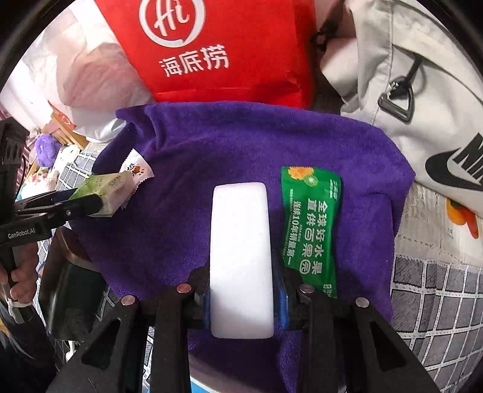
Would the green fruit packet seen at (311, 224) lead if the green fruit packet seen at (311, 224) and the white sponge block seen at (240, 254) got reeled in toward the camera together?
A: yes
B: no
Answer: B: no
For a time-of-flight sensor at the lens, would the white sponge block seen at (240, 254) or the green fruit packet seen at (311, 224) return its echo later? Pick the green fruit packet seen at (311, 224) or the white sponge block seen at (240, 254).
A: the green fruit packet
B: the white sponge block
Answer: A: the green fruit packet
